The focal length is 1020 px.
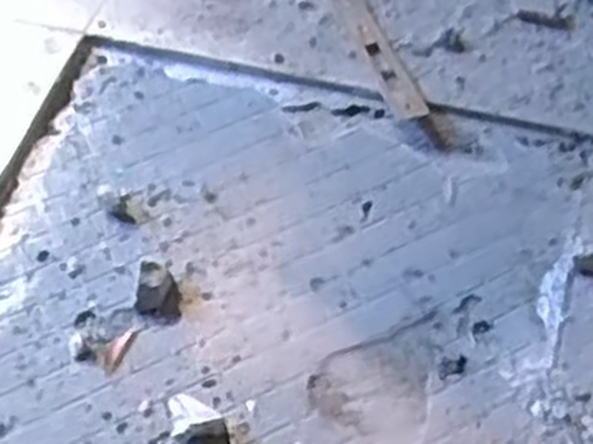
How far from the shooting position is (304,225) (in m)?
0.703

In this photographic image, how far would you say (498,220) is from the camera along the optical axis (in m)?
0.703

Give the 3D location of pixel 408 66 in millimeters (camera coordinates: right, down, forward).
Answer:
(84, -115, 772)

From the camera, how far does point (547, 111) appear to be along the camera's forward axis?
750mm

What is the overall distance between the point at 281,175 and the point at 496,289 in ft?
0.564

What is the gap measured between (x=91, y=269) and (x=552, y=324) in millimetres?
304

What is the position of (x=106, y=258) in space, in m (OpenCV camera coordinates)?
(-0.127, 0.024, 0.687)

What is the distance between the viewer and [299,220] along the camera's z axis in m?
0.706

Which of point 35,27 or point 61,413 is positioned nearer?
point 61,413

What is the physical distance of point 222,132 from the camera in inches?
29.62

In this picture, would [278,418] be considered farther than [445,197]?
No

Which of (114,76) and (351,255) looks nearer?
(351,255)

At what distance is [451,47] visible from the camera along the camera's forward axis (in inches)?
30.93

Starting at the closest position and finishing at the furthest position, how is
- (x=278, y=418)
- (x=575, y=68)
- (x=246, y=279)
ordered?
(x=278, y=418) < (x=246, y=279) < (x=575, y=68)

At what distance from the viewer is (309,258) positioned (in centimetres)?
68.7

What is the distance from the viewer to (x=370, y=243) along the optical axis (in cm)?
69.4

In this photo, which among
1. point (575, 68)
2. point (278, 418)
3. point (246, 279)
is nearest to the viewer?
point (278, 418)

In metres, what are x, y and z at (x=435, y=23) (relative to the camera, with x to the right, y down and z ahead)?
(0.107, -0.152, 0.799)

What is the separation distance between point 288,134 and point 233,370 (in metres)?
0.198

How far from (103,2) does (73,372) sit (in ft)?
1.078

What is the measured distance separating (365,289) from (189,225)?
0.428 feet

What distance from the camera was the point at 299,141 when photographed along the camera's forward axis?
2.454 feet

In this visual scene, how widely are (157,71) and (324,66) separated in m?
0.127
